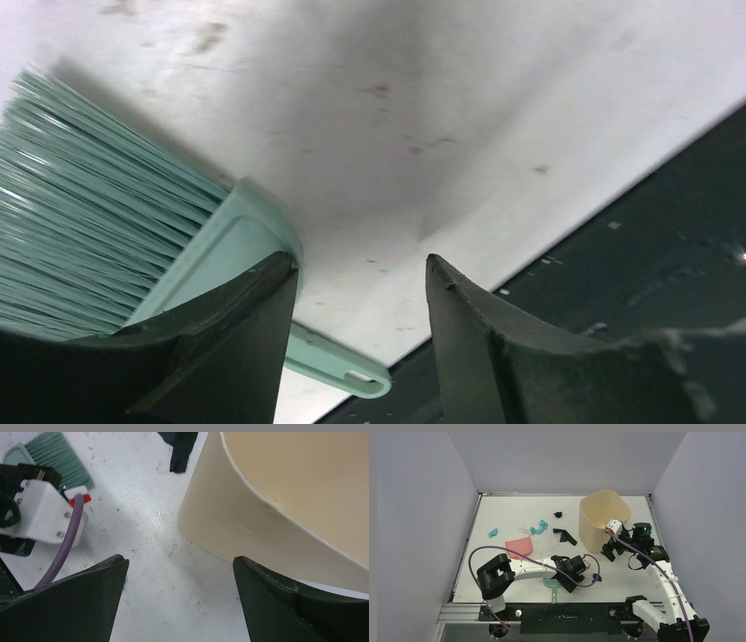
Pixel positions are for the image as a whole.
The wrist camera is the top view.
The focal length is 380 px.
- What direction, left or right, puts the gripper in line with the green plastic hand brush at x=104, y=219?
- Left.
